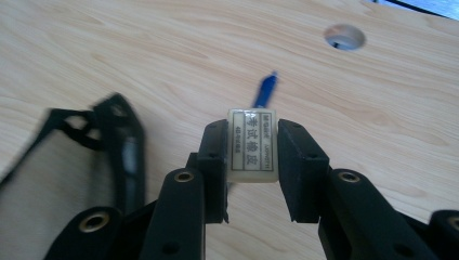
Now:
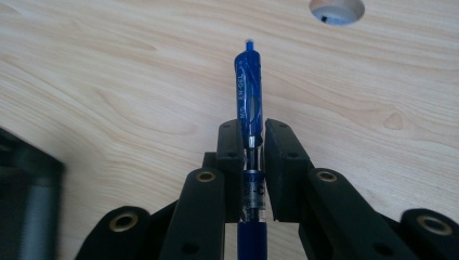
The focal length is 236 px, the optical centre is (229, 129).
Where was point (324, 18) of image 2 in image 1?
[335, 44]
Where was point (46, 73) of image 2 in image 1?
[126, 69]
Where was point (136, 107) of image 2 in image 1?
[195, 98]
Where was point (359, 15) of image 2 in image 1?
[361, 44]
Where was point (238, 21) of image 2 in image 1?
[270, 41]
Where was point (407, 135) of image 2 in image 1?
[389, 130]
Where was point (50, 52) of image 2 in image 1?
[129, 54]
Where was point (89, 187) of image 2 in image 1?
[162, 149]
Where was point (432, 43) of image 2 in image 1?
[413, 68]
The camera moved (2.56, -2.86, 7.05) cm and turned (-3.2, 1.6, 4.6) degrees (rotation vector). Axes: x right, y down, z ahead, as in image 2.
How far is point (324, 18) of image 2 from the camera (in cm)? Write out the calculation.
Match in image 1: (335, 44)
Lens distortion: small
Without the rotation = (335, 44) rotated by (3.2, -1.6, -4.6) degrees = (322, 22)
Parallax in y = 22 - 18 = 4 px, too small to triangulate
Depth by eye ≈ 21.6 cm
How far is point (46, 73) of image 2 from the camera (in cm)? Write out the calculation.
Match in image 1: (126, 69)
Lens distortion: small
Without the rotation = (126, 69) rotated by (3.2, -1.6, -4.6) degrees = (111, 63)
Parallax in x = 111 - 46 = 65 px
Pixels from centre = 111 - 229 = -118 px
Depth = (focal length · move right - pixels from centre · move ahead) / parallax = (236 · 2.56 - (-118) · 7.05) / 65 = (604.16 - (-831.9)) / 65 = 1436.06 / 65 = 22.1 cm
